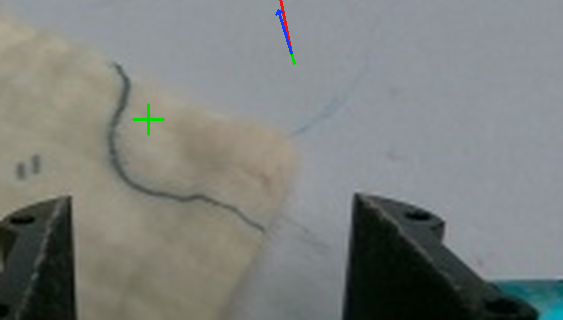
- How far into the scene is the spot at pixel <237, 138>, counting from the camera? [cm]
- 13.4 cm
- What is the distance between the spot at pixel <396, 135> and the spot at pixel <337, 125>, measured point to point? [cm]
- 1.1 cm
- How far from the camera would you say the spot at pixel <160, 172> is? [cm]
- 12.7 cm
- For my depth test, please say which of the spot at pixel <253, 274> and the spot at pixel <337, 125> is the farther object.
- the spot at pixel <337, 125>
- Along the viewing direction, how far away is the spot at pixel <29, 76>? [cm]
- 13.6 cm
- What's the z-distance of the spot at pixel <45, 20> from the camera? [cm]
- 14.6 cm
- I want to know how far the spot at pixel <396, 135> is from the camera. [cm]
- 13.9 cm
